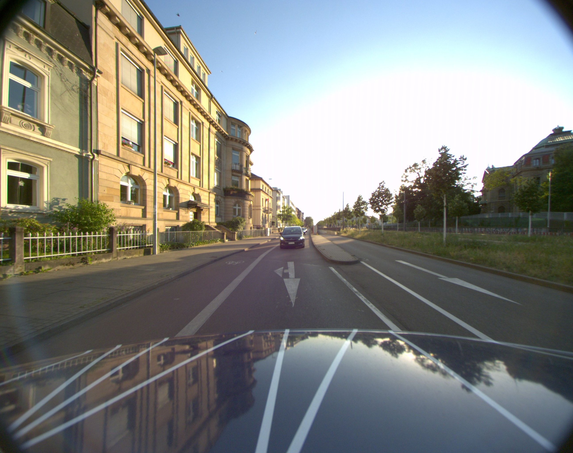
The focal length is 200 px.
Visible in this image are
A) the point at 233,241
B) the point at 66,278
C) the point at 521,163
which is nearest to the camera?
the point at 66,278

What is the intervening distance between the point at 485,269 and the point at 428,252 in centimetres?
419

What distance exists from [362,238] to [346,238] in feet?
13.3

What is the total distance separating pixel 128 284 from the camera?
18.5 feet

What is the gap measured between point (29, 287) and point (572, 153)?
66.2 m

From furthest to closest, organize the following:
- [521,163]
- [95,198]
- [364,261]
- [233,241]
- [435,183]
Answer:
[521,163]
[233,241]
[435,183]
[95,198]
[364,261]

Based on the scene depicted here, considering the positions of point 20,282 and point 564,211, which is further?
point 564,211

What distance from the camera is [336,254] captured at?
10.8m

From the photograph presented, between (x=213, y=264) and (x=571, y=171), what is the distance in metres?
62.8

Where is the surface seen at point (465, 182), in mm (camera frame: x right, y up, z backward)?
(46135, 11861, -52076)

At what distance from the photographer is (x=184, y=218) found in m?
18.3

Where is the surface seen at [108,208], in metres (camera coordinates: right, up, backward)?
(-10.23, 1.16, -11.49)

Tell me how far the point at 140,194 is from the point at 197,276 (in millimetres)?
10513

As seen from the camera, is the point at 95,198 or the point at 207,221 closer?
the point at 95,198

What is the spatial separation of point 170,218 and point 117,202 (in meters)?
4.79

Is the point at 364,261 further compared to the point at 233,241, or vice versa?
the point at 233,241

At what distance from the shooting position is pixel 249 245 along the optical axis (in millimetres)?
17687

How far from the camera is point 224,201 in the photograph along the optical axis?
26599 mm

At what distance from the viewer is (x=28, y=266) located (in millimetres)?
5716

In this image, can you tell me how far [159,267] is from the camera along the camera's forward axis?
7.77 metres

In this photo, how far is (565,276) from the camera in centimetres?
542

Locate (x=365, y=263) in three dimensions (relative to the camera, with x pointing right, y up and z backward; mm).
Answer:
(3287, -1488, -8548)

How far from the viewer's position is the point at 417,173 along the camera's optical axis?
6628 cm
